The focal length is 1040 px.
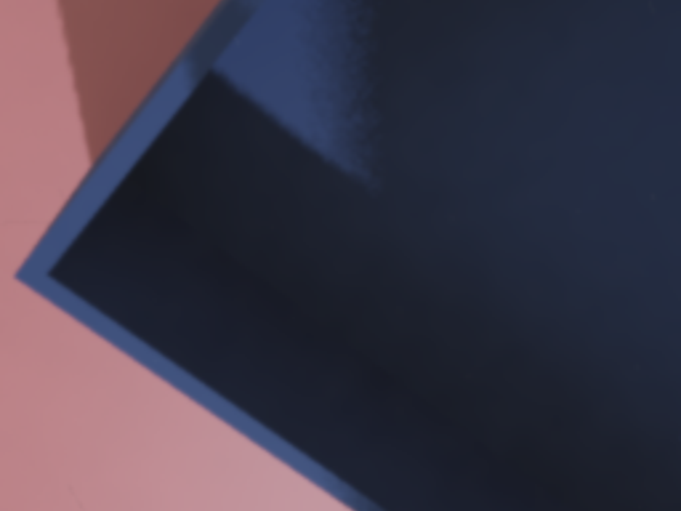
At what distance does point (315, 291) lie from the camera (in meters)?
0.263

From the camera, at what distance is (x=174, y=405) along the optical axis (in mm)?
282

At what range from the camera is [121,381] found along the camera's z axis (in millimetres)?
279

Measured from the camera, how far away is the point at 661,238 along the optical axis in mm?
256

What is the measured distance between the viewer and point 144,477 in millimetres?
291
